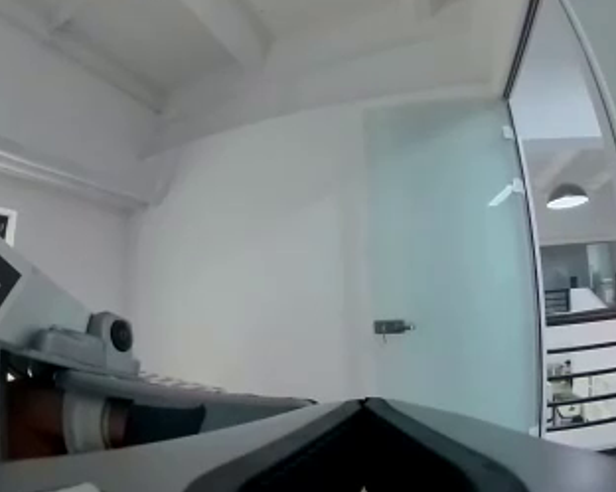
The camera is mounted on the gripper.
sensor-to-point <166, 87> distance: 2.66 m
3D distance between point <332, 275> and point <226, 60>: 2.10 m
lens-to-point <226, 60> distance: 2.41 m
point <380, 147> range from camera: 1.74 m
